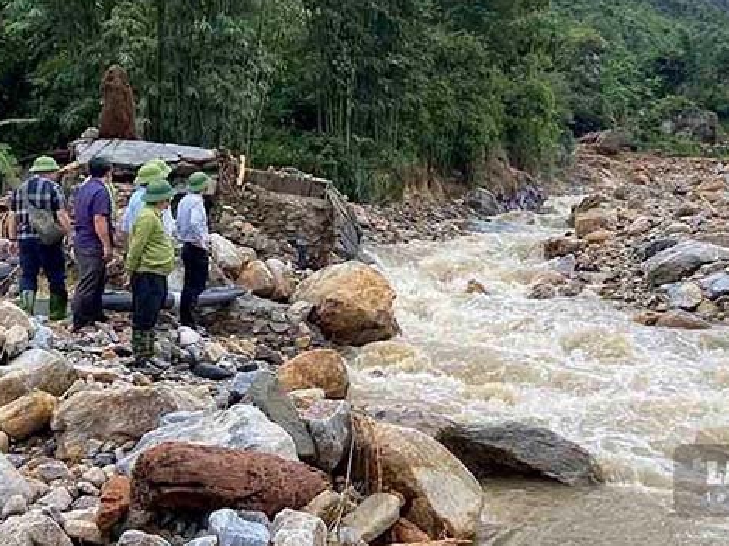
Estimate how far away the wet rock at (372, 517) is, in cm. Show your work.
Opposite edges: (353, 537), (397, 494)
Real span ≈ 34.9 cm
Span in the image = √((397 - 353)² + (537 - 494)²) = 62 px
Focal length ≈ 920 px
Depth = focal length · real span / span in the image = 920 · 34.9 / 62 = 517.9 cm
